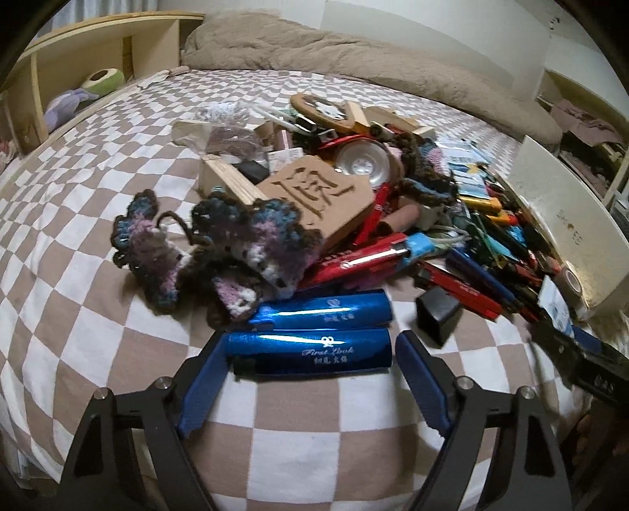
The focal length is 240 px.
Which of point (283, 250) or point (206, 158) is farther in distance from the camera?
point (206, 158)

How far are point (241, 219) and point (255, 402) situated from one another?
3.34 inches

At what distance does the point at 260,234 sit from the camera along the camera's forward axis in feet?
0.39

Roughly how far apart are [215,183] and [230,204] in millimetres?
76

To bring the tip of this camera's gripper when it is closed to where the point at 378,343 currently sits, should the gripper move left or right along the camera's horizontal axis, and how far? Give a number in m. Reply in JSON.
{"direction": "right", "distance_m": 0.032}

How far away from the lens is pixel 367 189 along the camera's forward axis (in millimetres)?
156

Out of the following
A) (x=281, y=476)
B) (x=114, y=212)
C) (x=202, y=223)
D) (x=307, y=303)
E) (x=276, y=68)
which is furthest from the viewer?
(x=276, y=68)

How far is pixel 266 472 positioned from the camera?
7.5 cm

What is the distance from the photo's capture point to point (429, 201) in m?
0.17

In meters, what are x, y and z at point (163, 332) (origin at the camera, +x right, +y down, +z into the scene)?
(-0.077, 0.033, 0.105)

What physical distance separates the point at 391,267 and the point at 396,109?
536mm

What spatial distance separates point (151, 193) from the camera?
95 mm

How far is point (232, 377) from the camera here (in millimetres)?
101

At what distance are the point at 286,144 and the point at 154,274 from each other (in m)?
0.16

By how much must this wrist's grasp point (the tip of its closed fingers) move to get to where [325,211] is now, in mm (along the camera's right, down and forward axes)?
(9, -72, 21)

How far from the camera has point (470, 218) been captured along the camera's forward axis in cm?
18.3

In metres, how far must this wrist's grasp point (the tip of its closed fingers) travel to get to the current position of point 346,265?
0.04

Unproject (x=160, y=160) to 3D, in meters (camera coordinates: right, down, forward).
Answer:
(-0.170, -0.123, 0.213)

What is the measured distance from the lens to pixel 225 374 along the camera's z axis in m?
0.10

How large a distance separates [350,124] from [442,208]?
0.410 feet

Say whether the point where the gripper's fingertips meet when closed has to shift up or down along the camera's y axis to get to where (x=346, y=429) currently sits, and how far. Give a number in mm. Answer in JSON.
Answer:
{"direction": "down", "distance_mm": 38}

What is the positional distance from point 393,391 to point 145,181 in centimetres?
26.4

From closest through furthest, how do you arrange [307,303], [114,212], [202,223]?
[202,223] < [307,303] < [114,212]

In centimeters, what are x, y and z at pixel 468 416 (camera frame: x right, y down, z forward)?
(4.7, 4.5, 5.2)

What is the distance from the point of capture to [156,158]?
0.706 ft

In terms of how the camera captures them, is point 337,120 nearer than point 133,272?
No

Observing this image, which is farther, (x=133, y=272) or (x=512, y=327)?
(x=512, y=327)
